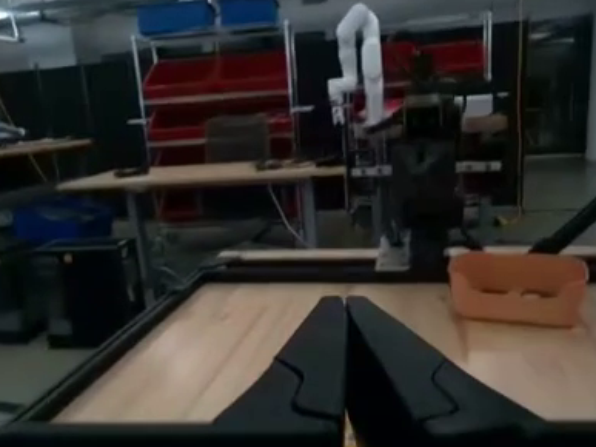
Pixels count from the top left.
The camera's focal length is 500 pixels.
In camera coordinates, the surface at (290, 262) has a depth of 0.86 m.
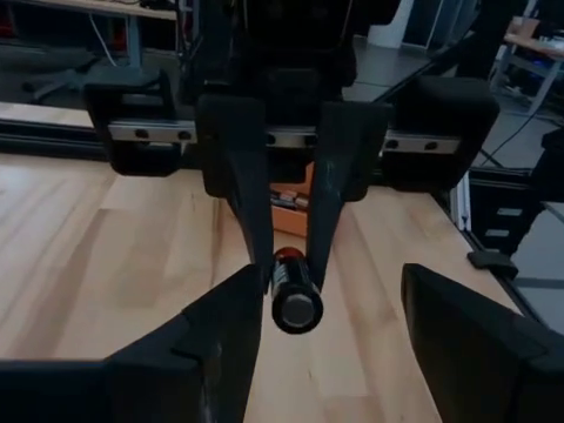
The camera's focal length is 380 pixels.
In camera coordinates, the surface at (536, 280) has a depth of 1.71 m.
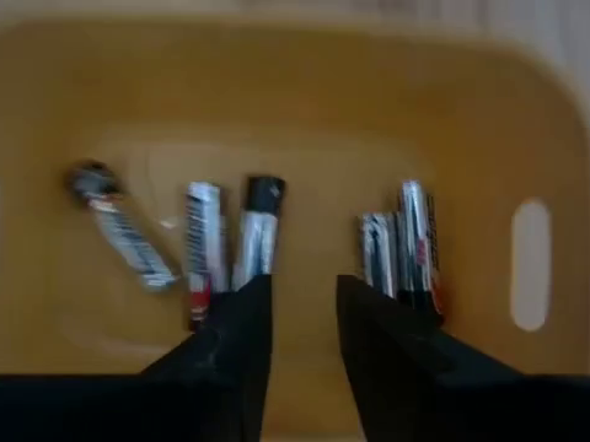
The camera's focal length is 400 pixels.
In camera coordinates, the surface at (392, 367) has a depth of 0.07 m.
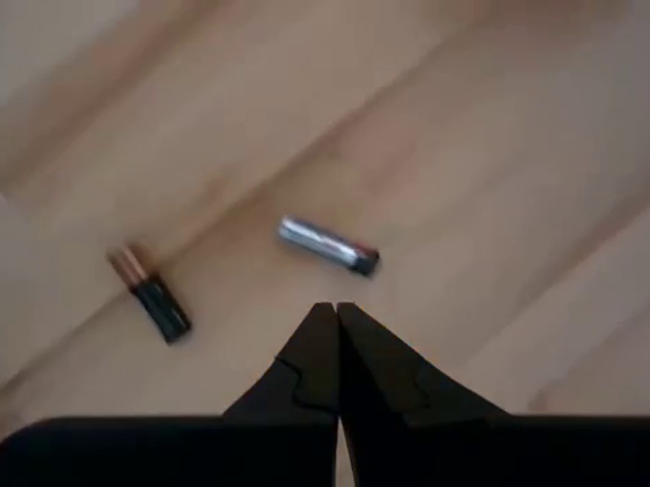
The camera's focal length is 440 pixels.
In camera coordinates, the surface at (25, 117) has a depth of 0.17 m.
